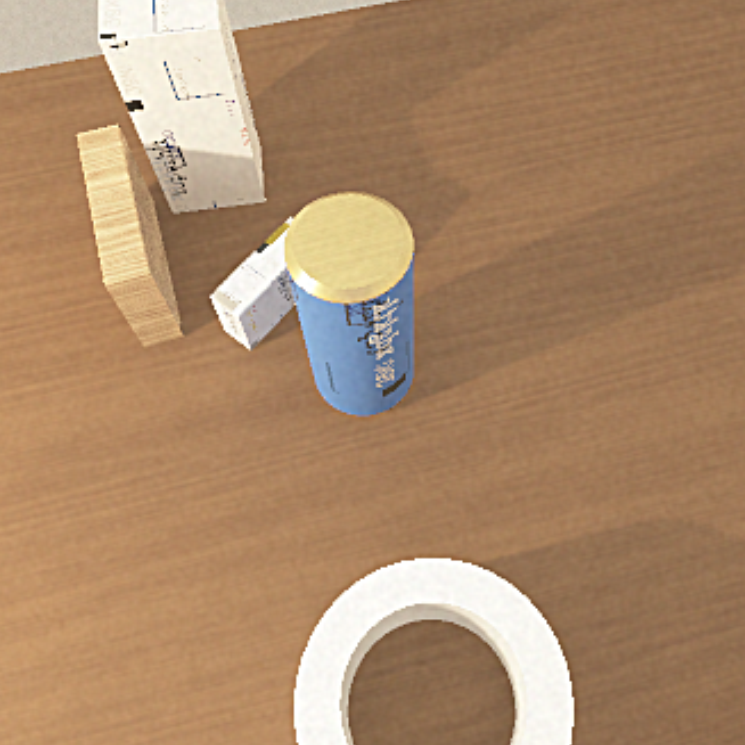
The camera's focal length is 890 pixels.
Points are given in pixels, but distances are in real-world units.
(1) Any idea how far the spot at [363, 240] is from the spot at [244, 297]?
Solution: approx. 12 centimeters
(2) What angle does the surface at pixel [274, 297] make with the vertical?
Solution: approx. 1 degree
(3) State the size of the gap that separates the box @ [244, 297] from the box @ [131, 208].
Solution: approx. 2 centimeters
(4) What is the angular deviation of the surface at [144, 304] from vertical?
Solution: approx. 0 degrees
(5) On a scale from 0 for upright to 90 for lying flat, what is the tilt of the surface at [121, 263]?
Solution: approx. 90 degrees
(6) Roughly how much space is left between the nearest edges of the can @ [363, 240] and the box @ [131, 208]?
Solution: approx. 8 centimeters
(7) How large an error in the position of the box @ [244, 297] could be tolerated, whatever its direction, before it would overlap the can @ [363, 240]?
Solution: approx. 3 centimeters
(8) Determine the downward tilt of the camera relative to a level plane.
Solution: approx. 66 degrees
